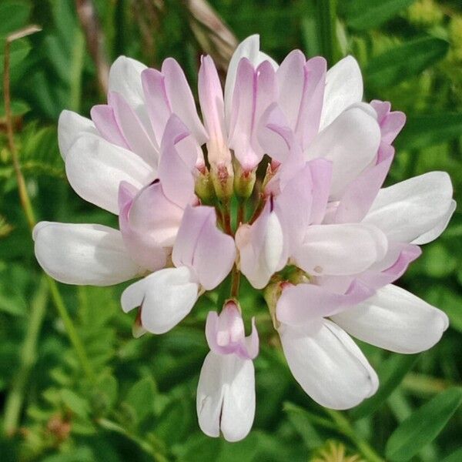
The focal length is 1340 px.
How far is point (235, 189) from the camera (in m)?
0.104
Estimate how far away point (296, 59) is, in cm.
9.9
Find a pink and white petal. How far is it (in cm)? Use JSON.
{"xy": [394, 321], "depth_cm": 9.8}
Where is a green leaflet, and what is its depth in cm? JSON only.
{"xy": [404, 61], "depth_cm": 12.7}
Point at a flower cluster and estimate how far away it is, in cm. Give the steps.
Location: (252, 220)
Edge pixels: (65, 112), (440, 334)
Size in the image = sqrt((440 - 65)^2 + (334 - 112)^2) = 436 px
Real size ≈ 3.2 cm
Depth = focal length * real size / size in the image = 1340 * 3.2 / 436 = 9.8 cm
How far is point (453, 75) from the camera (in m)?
0.138
